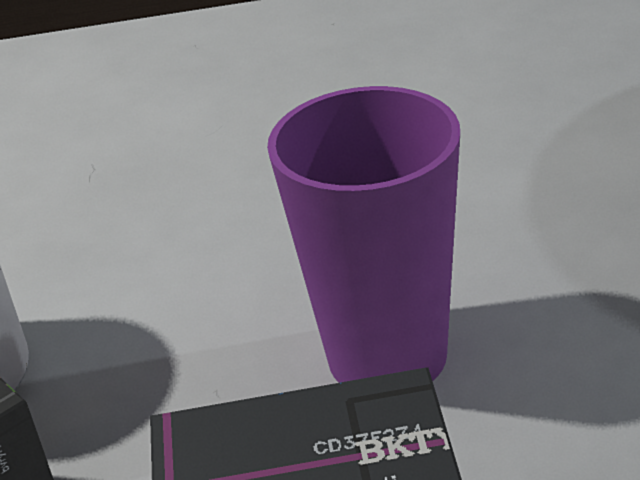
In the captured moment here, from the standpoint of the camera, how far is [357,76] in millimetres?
685

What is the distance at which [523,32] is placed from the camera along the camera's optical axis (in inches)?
27.69

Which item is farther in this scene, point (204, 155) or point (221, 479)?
point (204, 155)

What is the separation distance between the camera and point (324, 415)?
28.9 centimetres

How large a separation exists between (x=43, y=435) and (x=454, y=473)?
0.26 meters

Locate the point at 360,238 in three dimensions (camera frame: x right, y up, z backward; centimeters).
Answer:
(1.4, 0.1, -42.6)

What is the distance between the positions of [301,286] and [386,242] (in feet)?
0.40

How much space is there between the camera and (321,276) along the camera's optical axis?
448 millimetres

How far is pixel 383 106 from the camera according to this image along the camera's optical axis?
0.47 m

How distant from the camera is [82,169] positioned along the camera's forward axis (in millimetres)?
640

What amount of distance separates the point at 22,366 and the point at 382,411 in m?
0.26

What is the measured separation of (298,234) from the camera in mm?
443

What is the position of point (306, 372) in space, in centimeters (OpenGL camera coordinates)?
(-0.5, -5.3, -49.9)

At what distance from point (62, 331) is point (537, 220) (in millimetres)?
215

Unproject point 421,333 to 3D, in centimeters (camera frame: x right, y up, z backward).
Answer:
(3.8, -3.5, -46.4)

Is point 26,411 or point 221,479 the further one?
point 26,411

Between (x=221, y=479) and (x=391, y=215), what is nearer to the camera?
(x=221, y=479)

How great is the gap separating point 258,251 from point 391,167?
0.11 m

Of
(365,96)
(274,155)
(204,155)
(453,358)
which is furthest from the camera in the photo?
(204,155)

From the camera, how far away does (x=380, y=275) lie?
43.8 cm

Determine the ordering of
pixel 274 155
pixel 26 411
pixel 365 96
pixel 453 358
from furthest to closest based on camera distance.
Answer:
pixel 453 358, pixel 365 96, pixel 274 155, pixel 26 411

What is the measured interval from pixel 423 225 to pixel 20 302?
0.21 m

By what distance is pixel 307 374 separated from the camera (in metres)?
0.50
